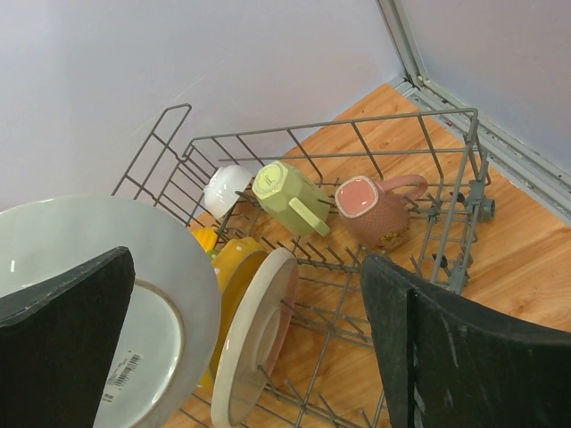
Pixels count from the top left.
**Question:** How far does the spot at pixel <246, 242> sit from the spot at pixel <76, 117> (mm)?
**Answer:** 436

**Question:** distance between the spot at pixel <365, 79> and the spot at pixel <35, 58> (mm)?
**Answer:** 601

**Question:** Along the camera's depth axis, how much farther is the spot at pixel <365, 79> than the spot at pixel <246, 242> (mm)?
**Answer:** 323

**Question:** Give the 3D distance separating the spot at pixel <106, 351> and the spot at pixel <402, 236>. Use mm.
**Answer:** 452

